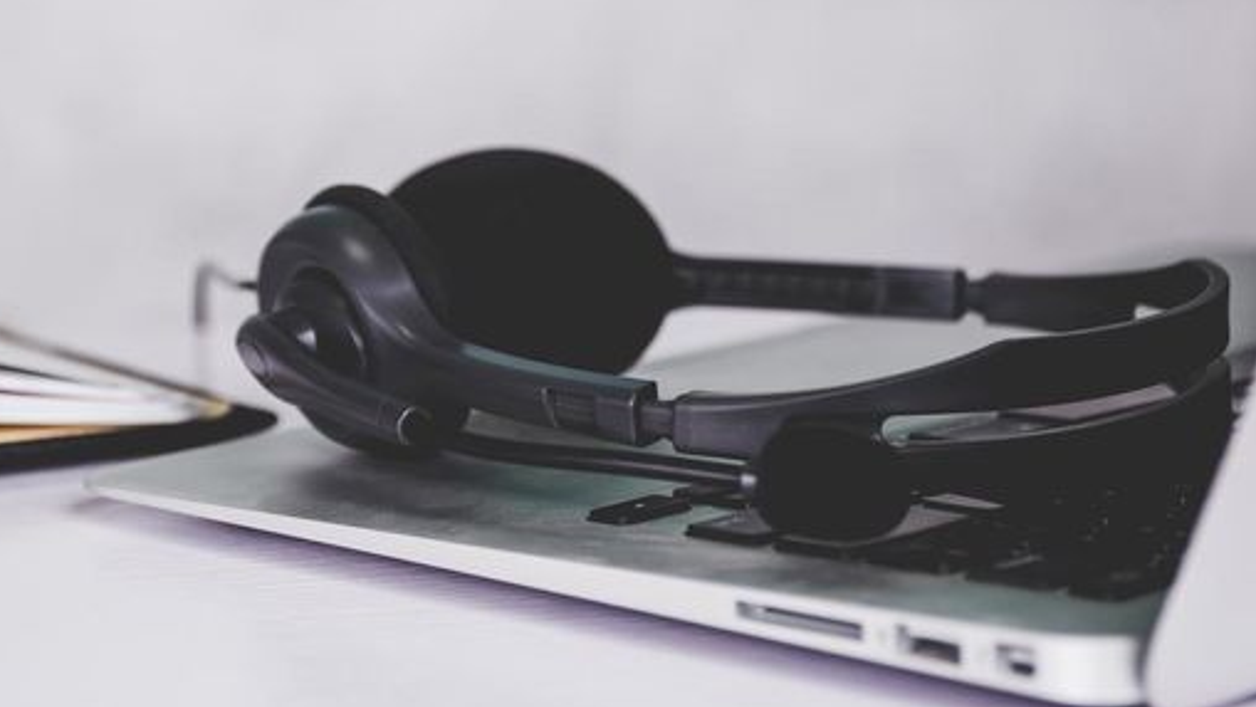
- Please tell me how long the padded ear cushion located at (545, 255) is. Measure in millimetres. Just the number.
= 56
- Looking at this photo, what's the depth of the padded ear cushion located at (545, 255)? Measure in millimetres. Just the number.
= 637
